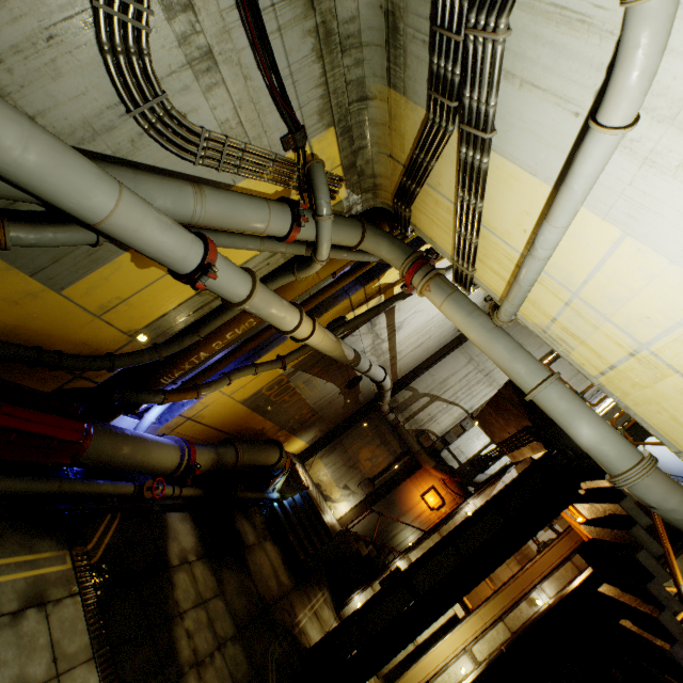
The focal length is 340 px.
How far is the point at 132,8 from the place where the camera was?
119 inches

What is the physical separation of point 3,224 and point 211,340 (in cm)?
372

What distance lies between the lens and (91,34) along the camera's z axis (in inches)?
120

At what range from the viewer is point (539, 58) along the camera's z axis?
288cm

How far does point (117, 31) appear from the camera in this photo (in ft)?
10.1

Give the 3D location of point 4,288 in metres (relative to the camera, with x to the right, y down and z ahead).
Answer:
(-4.06, -0.64, 4.12)

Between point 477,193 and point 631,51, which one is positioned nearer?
point 631,51

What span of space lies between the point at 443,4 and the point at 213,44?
2332 mm

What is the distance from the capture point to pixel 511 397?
947cm

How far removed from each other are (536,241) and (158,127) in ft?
14.2

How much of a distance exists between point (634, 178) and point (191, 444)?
8.58 metres

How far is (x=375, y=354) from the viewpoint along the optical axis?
42.5 feet

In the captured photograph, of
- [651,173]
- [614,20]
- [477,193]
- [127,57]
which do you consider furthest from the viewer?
[477,193]

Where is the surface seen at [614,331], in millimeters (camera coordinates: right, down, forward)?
(3122, -116, 3910)

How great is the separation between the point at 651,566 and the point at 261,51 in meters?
10.1

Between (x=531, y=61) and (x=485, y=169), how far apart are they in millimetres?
1065

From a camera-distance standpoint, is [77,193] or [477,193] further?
[477,193]

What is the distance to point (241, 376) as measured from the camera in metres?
7.84

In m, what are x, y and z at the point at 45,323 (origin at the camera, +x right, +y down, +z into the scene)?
(-4.10, -0.24, 4.72)

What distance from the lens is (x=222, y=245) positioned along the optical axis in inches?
197

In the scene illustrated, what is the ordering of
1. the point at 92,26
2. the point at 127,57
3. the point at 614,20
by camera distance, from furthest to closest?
the point at 127,57 > the point at 92,26 > the point at 614,20

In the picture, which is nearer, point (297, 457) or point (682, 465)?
point (682, 465)

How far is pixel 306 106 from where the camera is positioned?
183 inches
